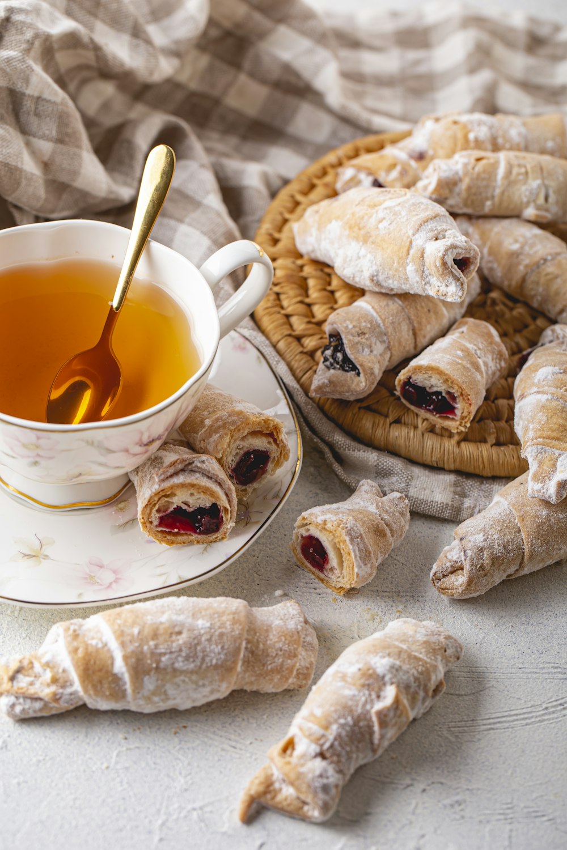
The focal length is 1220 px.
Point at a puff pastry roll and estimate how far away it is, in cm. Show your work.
Location: (354, 717)
Edges: (243, 820), (440, 627)
Size in the image = √((440 − 243)² + (820 − 627)²) = 276 px
Actual size ≈ 10.1 cm
Distance = focal length × actual size / size in the image = 1220 × 10.1 / 276 = 44.6 cm
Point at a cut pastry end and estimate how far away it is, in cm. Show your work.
Location: (187, 518)
Edges: (140, 518), (233, 519)
Size in the image = √((233 − 140)² + (519 − 518)²) = 93 px
Actual size ≈ 3.7 cm
Distance = focal length × actual size / size in the image = 1220 × 3.7 / 93 = 48.5 cm
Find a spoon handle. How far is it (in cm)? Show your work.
Location: (144, 214)
Edges: (115, 311), (165, 144)
Size in the image = √((165 − 115)² + (311 − 144)²) = 174 px
Actual size ≈ 7.2 cm
Distance = focal length × actual size / size in the image = 1220 × 7.2 / 174 = 50.5 cm
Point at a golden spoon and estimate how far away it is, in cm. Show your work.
Location: (100, 361)
Edges: (71, 423), (168, 147)
Size in the image = √((168 − 71)² + (423 − 147)²) = 293 px
Actual size ≈ 12.0 cm
Distance = focal length × actual size / size in the image = 1220 × 12.0 / 293 = 50.0 cm
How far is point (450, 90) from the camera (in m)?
0.770
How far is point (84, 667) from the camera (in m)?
0.447
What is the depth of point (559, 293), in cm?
58.8
